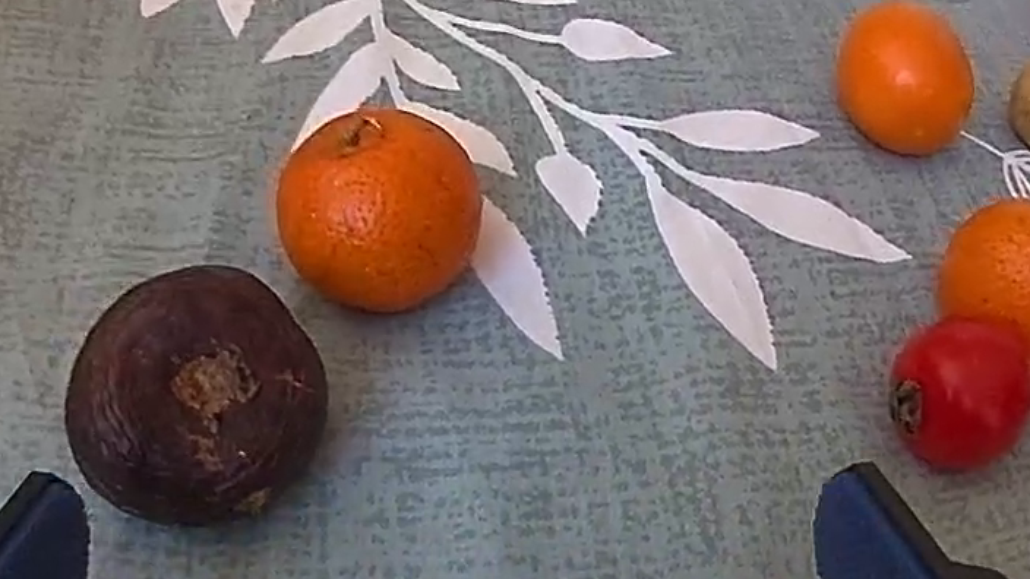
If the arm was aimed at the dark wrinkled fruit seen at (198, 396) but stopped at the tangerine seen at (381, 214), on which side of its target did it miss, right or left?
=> right
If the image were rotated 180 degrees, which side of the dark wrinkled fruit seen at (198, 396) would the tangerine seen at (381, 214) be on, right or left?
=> left
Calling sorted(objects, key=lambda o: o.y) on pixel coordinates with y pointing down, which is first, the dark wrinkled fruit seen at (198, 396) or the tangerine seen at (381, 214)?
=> the tangerine
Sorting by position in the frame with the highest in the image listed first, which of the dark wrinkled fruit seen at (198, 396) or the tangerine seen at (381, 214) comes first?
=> the tangerine
